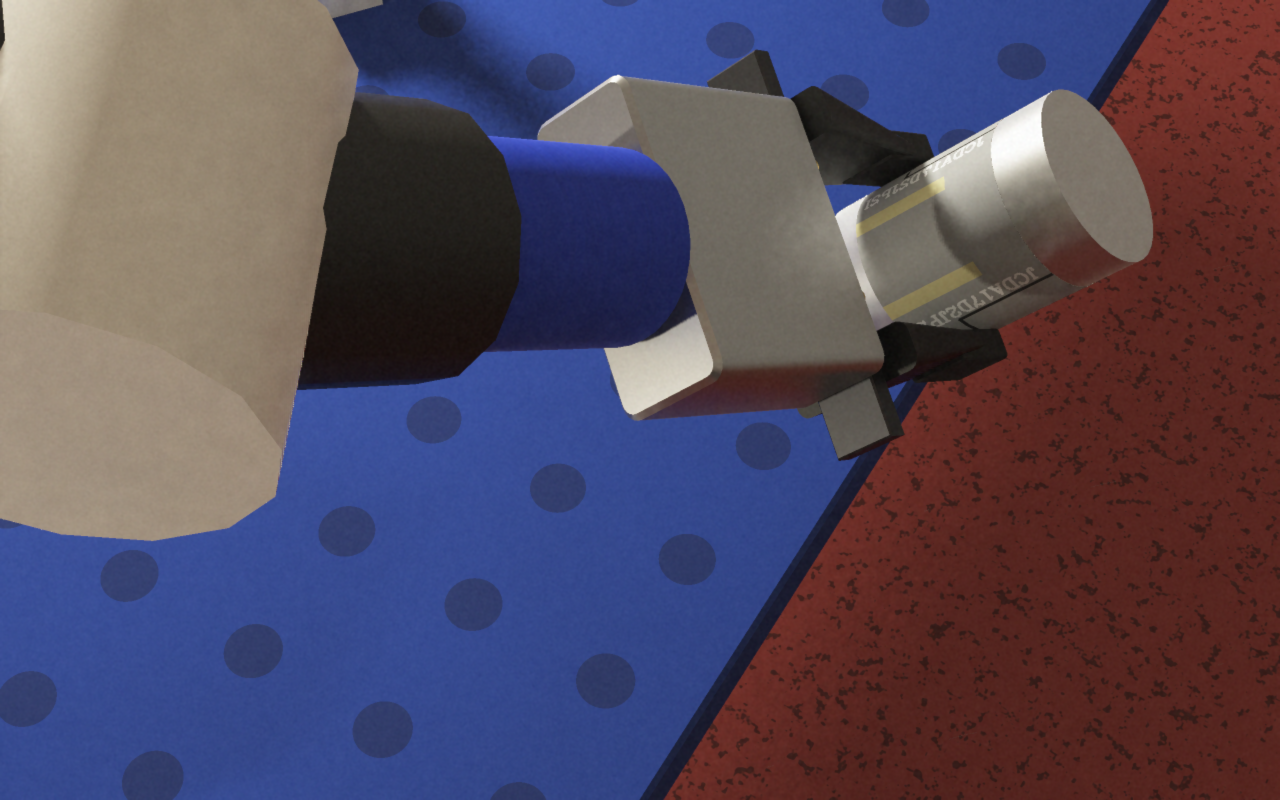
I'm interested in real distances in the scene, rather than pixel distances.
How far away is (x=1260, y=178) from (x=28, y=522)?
65.54 inches

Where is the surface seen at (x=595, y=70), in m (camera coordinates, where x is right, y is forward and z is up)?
(-0.018, 0.784, 0.133)

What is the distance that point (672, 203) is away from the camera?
1.314ft

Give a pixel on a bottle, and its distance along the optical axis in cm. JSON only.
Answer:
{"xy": [1001, 221], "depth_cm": 47.9}

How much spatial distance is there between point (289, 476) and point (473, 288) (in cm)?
35.3

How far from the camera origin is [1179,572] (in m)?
1.611

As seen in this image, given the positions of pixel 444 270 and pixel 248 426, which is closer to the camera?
pixel 248 426

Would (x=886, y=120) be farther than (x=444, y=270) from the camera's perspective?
Yes

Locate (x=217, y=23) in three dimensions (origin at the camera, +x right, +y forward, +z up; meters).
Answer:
(-0.067, 0.306, 0.059)

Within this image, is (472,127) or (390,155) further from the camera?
(472,127)

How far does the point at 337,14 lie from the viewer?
0.796m

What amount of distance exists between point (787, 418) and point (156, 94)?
16.85 inches

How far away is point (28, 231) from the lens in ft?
0.912

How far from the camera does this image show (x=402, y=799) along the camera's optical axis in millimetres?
625

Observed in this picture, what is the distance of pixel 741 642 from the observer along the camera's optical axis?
655mm

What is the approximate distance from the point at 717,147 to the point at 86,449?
17.7 centimetres

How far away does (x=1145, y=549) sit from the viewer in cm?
162.2

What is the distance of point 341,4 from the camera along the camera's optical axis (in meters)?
0.793
